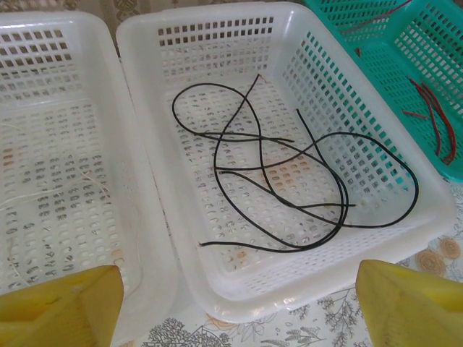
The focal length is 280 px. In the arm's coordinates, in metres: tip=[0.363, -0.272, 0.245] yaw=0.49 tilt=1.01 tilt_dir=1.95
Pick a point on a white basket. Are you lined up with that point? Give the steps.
White basket: pixel (172, 48)
Where the gripper would land if lowered vertically: (211, 312)
Gap right in the picture ≈ -0.060 m
Gap up in the picture ≈ 0.317 m
Picture right, in the arm's axes = (cos(yaw), sin(yaw)) = (cos(0.49), sin(0.49)) = (0.882, 0.471)
Picture up, in the arm's axes = (-sin(yaw), cos(yaw)) = (-0.471, 0.882)
Move = gap right × picture right + gap up × picture up = -0.060 × (0.882, 0.471) + 0.317 × (-0.471, 0.882) = (-0.202, 0.251) m
Goal = tip + move = (0.363, -0.272) + (-0.202, 0.251) = (0.161, -0.021) m
Length of the move = √((-0.202)² + 0.251²) = 0.322 m
Lined up (within 0.02 m)? 0.322 ≥ 0.02, so no
